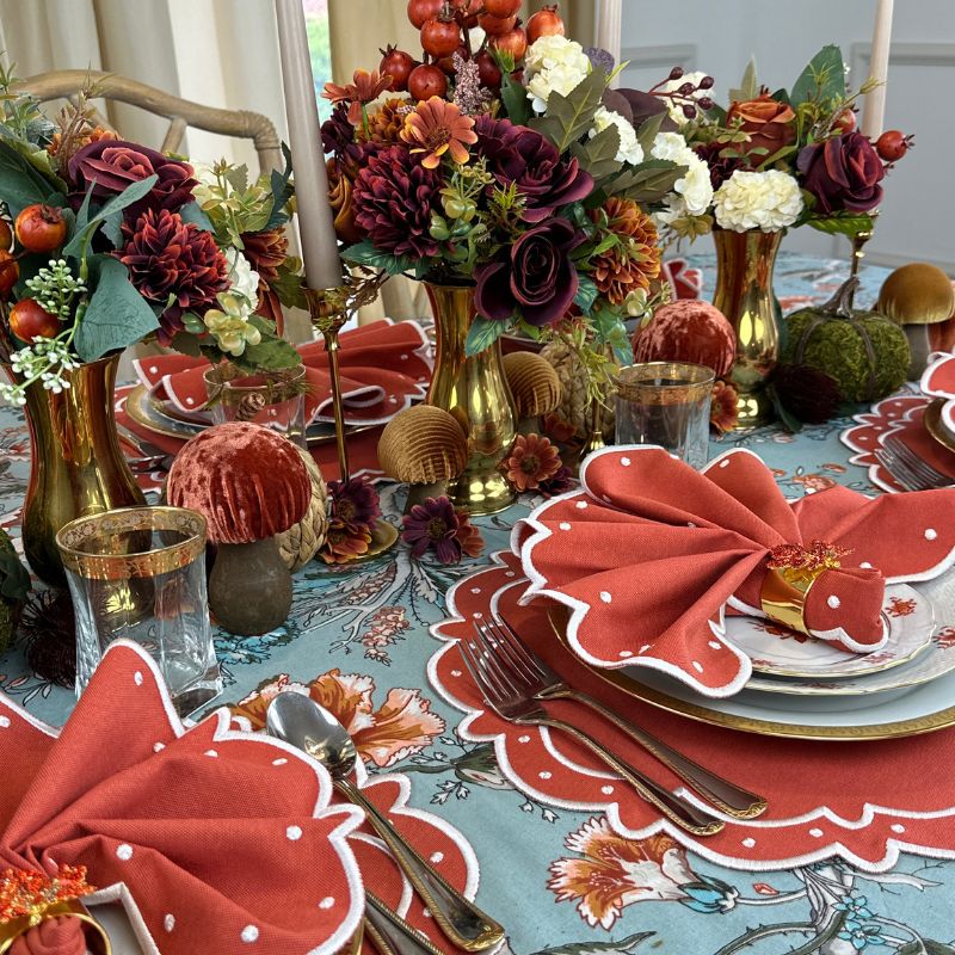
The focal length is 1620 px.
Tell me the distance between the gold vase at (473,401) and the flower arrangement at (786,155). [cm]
42.6 centimeters or so.
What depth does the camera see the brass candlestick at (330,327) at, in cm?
Looks like 131.7 centimeters.
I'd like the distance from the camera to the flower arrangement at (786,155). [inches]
About 61.7 inches.
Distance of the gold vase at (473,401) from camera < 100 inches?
Yes
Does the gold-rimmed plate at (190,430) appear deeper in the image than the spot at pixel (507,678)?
Yes
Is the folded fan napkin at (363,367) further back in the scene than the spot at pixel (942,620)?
Yes
